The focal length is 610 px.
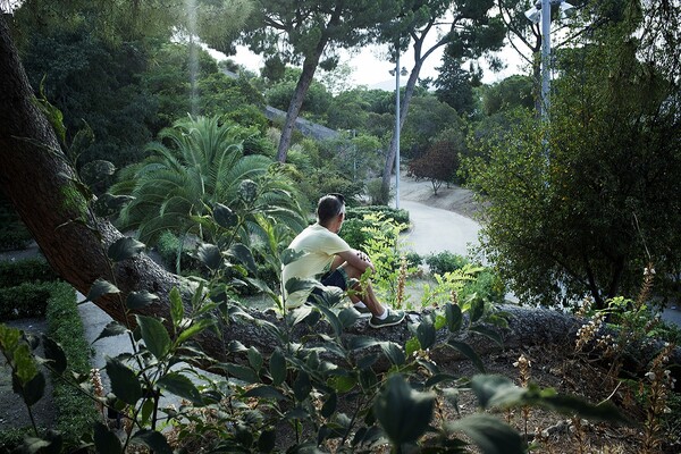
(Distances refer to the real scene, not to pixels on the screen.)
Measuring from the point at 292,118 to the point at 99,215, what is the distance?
17128 mm

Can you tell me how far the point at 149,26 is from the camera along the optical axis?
234 inches

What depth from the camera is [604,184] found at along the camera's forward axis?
5883 mm

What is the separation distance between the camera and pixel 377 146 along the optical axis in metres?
26.5

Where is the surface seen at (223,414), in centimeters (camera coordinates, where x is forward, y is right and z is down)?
(106, -20, 33)

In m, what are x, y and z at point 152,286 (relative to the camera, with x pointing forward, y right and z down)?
(3.04, -0.93, 0.30)

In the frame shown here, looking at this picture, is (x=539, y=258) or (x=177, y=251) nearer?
(x=539, y=258)

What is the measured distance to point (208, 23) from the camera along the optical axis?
31.0 feet

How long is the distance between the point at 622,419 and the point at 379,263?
4.81 metres

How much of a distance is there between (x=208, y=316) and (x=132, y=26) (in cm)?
535

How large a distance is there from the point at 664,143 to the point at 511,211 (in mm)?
1574

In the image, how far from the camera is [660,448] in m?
2.33

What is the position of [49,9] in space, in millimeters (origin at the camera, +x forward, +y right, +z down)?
(5617, -2682, -2002)

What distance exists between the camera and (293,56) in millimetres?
17266

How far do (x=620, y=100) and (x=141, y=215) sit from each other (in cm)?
931

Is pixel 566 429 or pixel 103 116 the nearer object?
pixel 566 429

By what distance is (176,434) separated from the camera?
1814 millimetres

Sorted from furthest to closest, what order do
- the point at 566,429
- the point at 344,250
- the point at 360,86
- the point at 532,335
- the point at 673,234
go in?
the point at 360,86
the point at 673,234
the point at 532,335
the point at 344,250
the point at 566,429

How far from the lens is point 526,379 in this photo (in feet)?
4.83

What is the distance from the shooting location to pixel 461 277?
479 centimetres

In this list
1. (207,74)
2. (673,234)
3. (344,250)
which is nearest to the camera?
(344,250)

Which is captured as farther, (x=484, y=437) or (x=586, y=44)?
(x=586, y=44)

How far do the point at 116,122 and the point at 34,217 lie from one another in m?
16.8
